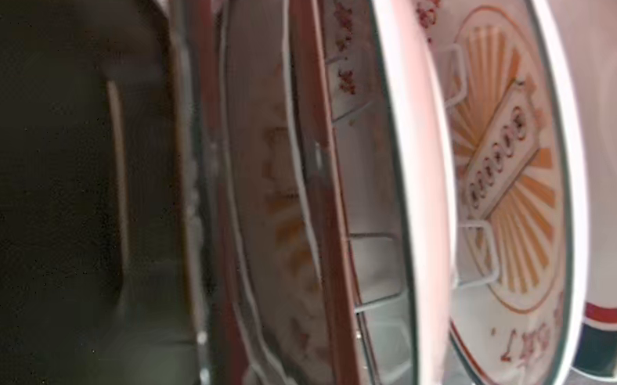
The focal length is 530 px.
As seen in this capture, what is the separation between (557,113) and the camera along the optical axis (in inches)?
5.23

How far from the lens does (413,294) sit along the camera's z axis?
120mm

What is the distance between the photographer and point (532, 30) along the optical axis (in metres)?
0.14

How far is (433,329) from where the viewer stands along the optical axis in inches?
4.87

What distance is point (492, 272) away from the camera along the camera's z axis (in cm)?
24.9

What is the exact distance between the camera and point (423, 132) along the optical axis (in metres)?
0.12
